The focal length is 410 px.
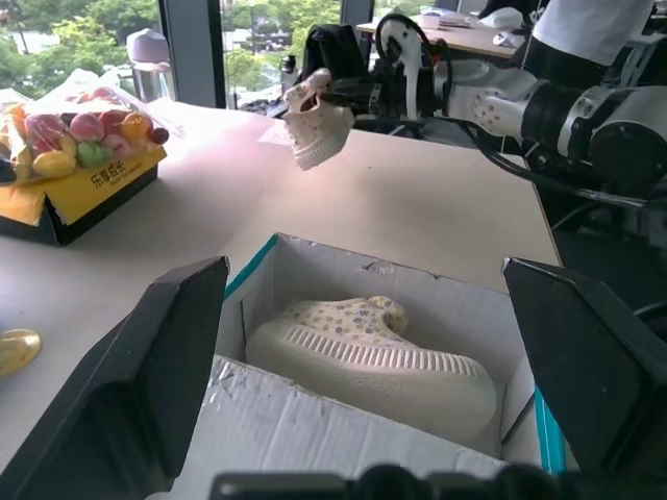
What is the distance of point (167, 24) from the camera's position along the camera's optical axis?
1.096m

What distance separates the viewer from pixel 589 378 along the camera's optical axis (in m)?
0.070

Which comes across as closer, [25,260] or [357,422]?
[357,422]

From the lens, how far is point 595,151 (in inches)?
13.04

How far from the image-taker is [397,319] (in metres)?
0.282

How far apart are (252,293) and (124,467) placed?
8.94 inches

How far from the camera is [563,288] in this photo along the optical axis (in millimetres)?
78

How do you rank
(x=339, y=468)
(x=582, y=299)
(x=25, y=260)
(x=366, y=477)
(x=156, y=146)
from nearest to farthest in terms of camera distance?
(x=366, y=477) < (x=582, y=299) < (x=339, y=468) < (x=25, y=260) < (x=156, y=146)

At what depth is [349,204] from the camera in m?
0.519

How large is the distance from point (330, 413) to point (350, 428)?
12 millimetres

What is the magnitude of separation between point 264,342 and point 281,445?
0.088 meters

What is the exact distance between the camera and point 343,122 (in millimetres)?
452

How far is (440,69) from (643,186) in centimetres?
20.8

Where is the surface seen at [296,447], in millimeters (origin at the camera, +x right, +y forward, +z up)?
(-17, 190, -91)

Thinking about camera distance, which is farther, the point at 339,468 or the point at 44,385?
the point at 44,385

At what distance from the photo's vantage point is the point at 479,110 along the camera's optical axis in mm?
401

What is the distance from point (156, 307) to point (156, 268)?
360mm

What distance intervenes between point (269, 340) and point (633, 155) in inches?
12.10

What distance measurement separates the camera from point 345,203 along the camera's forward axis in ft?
1.709

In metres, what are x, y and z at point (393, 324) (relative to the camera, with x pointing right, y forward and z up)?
(0.041, 0.281, -0.050)

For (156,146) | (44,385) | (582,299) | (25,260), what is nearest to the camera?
(582,299)

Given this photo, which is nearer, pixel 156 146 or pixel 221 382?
pixel 221 382

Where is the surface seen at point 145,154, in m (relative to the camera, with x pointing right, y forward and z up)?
(-0.223, 0.484, 0.115)
